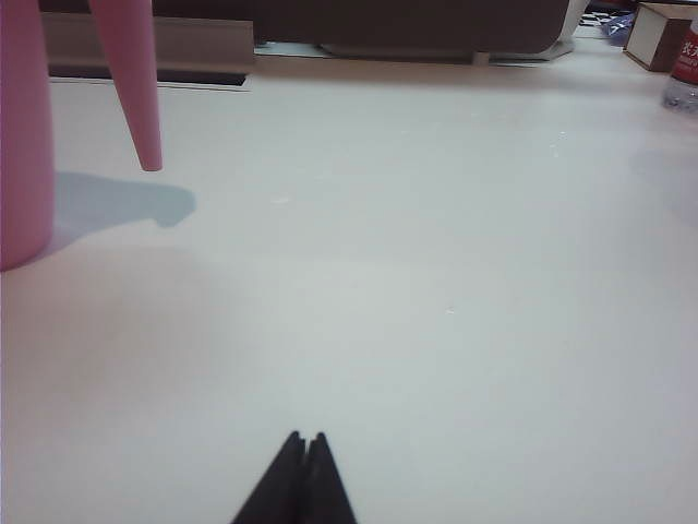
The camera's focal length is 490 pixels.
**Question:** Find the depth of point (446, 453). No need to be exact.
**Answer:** about 0.23 metres

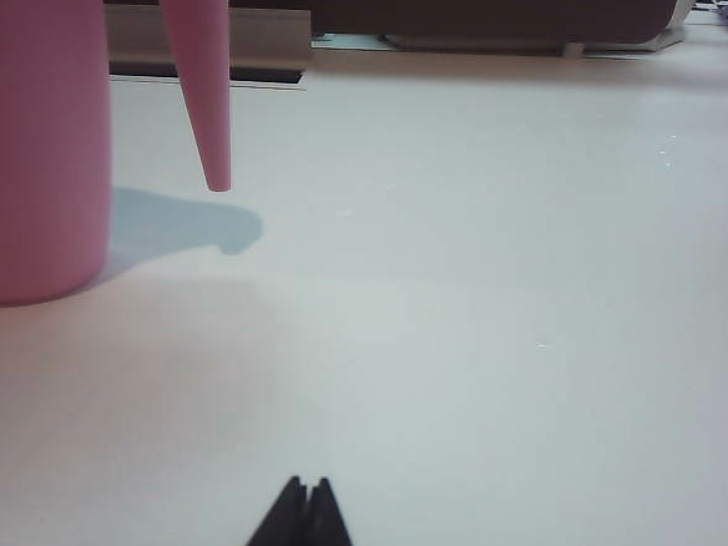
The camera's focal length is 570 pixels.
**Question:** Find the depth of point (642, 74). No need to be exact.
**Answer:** about 0.67 metres

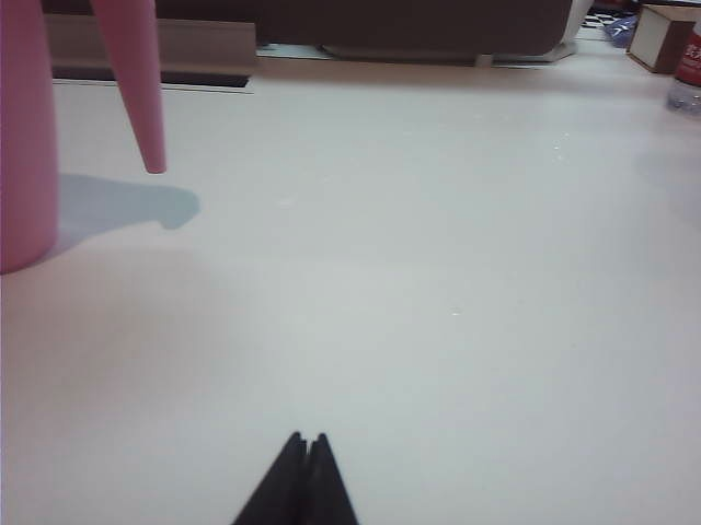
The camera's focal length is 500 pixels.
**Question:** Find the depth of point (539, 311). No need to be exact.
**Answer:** about 0.31 metres

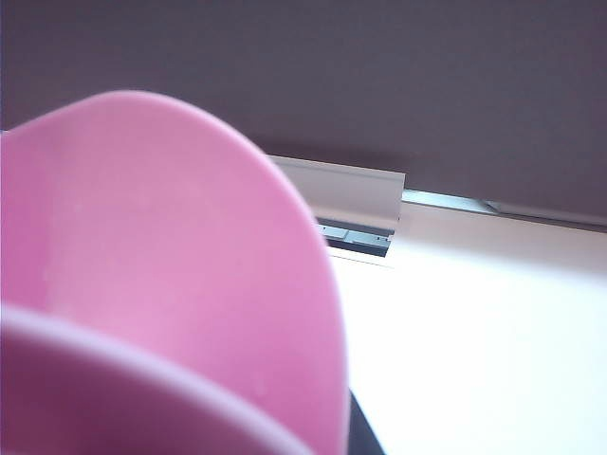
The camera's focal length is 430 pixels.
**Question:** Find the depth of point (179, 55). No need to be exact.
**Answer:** about 0.53 metres

